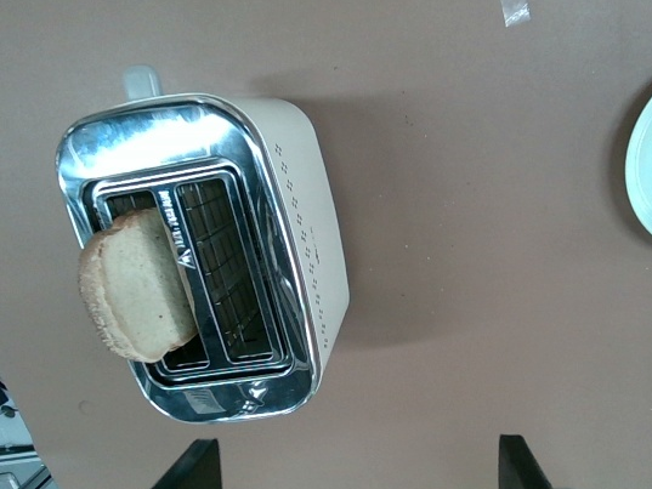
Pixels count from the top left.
**Question:** If the toaster at pixel (231,172) rolls and bumps the slice at pixel (130,288), does the slice at pixel (130,288) get pushed left or right as the camera sees it?
**Answer:** left

**Question:** Tap the slice at pixel (130,288) on its left side, camera view. Does the slice at pixel (130,288) end up closer or farther, relative to the toaster at pixel (231,172)?
**Answer:** closer

